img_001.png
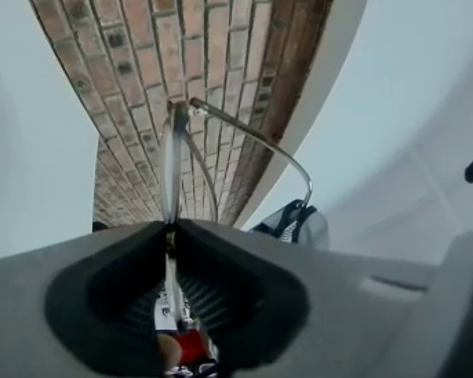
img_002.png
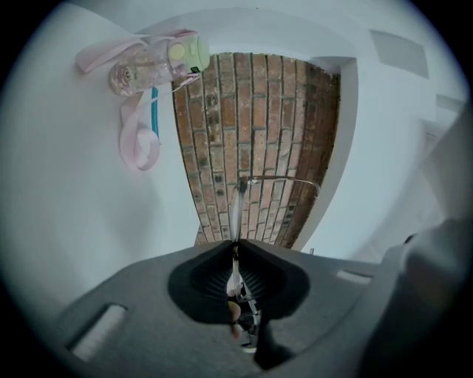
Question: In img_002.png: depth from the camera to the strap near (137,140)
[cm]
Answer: 18.8

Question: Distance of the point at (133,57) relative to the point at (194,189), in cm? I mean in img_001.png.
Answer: 94.1

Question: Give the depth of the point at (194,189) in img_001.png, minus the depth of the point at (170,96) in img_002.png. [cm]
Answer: 95.3

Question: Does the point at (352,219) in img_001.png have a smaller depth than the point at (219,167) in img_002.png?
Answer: Nope.

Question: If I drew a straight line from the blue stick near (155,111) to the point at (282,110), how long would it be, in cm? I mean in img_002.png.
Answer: 43.9

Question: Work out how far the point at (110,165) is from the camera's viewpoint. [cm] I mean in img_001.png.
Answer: 72.7

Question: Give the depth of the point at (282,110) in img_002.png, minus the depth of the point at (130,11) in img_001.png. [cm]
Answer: 10.1

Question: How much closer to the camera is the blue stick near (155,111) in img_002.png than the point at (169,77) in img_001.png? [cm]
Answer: 22.5

